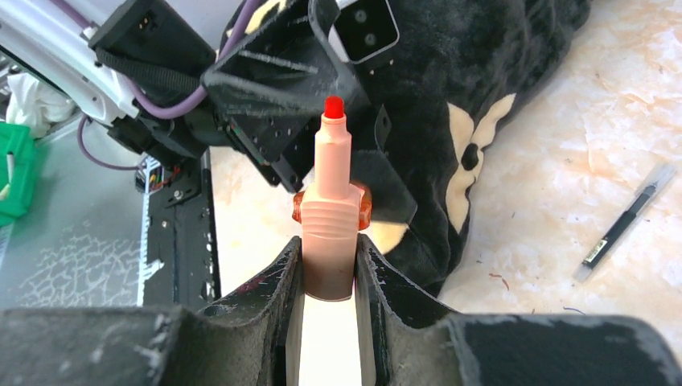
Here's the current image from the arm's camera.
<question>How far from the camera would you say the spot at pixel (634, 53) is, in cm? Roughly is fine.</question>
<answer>39 cm</answer>
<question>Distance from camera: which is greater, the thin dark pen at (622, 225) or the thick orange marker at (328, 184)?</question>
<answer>the thin dark pen</answer>
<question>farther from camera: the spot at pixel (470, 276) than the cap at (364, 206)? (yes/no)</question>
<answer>yes</answer>
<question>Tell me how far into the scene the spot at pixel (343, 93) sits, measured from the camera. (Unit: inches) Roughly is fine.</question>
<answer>5 in</answer>
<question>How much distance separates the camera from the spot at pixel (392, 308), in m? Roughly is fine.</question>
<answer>0.08 m</answer>
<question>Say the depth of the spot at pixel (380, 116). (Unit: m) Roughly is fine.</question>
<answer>0.25 m</answer>
